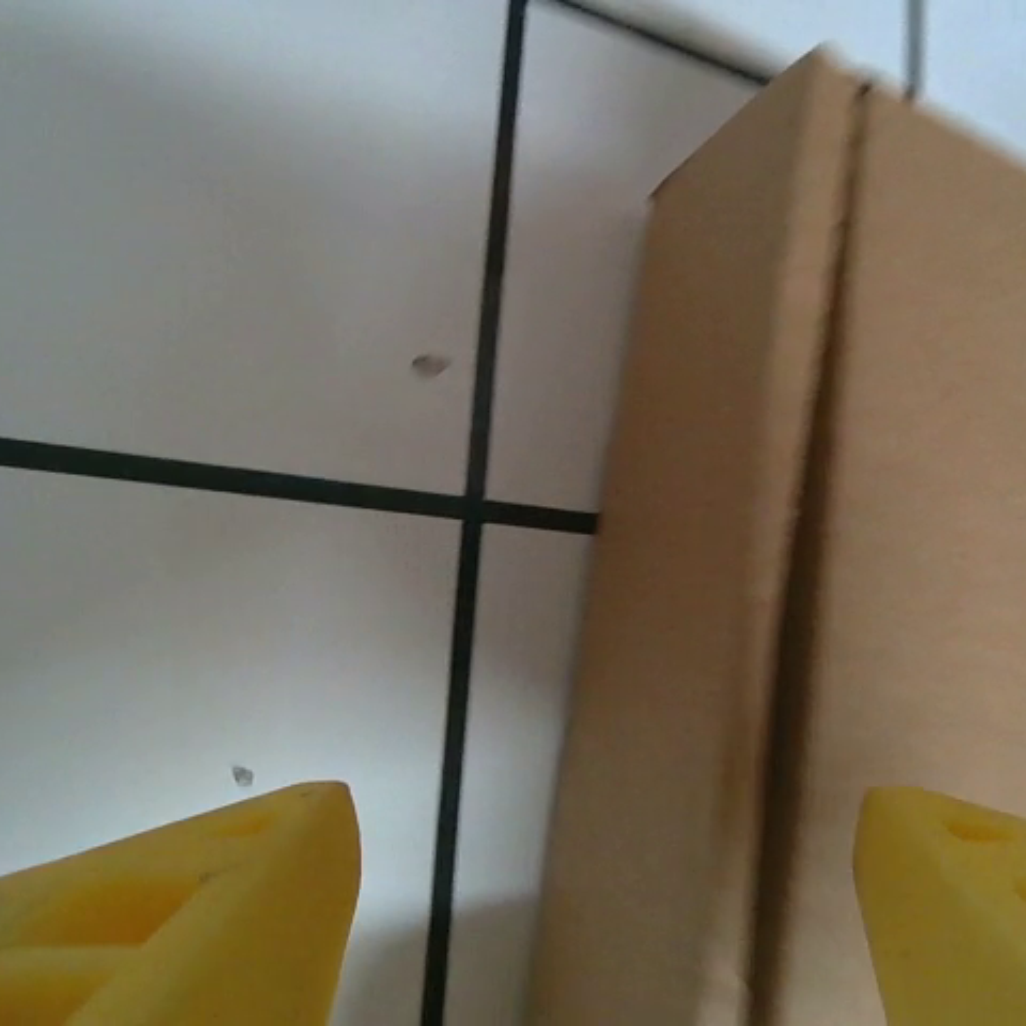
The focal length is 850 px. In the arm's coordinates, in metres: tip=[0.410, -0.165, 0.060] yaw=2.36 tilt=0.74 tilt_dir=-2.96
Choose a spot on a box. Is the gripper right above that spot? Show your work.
Box: pixel (937, 407)
Spot straight below the gripper: (459, 758)
Error right in the picture ≈ 0.048 m
Error up in the picture ≈ 0.051 m
Picture right, in the arm's axes = (cos(yaw), sin(yaw)) = (cos(2.36), sin(2.36)) = (-0.710, 0.704)
Picture up, in the arm's axes = (-sin(yaw), cos(yaw)) = (-0.704, -0.710)
Move = error right × picture right + error up × picture up = 0.048 × (-0.710, 0.704) + 0.051 × (-0.704, -0.710) = (-0.070, -0.002) m
New position = tip + move = (0.410, -0.165) + (-0.070, -0.002) = (0.340, -0.167) m
Distance to move = √((-0.070)² + (-0.002)²) = 0.070 m
Lined up (within 0.02 m)? 0.070 ≥ 0.02, so no
